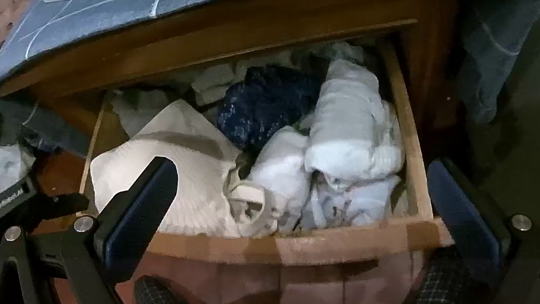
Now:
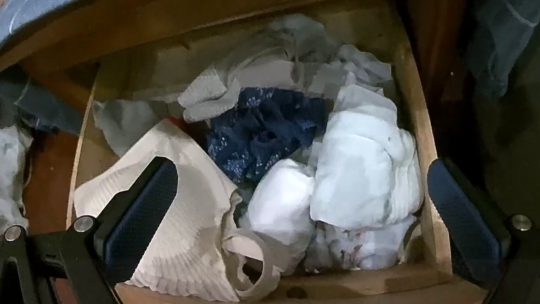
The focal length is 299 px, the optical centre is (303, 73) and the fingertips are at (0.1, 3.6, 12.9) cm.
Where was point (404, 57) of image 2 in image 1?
[396, 83]
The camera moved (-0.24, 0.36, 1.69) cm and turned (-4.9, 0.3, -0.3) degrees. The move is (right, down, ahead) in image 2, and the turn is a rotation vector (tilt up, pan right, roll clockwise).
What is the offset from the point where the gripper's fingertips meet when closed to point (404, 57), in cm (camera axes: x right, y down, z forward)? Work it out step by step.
Same point in image 1: (396, 83)
Lens distortion: small
Without the rotation = (396, 83) rotated by (4.9, -0.3, 0.3) degrees = (394, 58)
Disparity in x = 394 - 404 = -10 px
Pixels from centre = 394 - 303 = 91 px
Depth = (focal length × move right - pixels from centre × move ahead) / disparity = (299 × (-0.24) - 91 × 1.69) / (-10) = (-71.76 - 153.79) / (-10) = -225.55 / (-10) = 22.6 cm
Right of the camera ≈ 8.0 cm
Down from the camera ≈ -1.3 cm
Offset = (right, down, depth) - fingertips = (8.0, -1.3, 22.6) - (0.1, 3.6, 12.9) = (7.9, -4.9, 9.7) cm
Between the fingers? no
